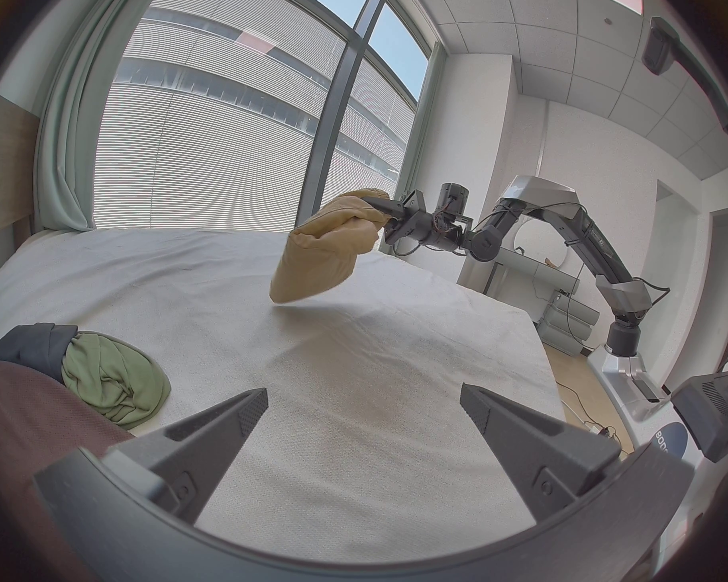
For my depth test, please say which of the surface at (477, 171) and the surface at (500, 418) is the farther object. the surface at (477, 171)
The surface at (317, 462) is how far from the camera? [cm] 15.9 cm
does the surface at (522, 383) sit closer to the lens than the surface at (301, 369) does no
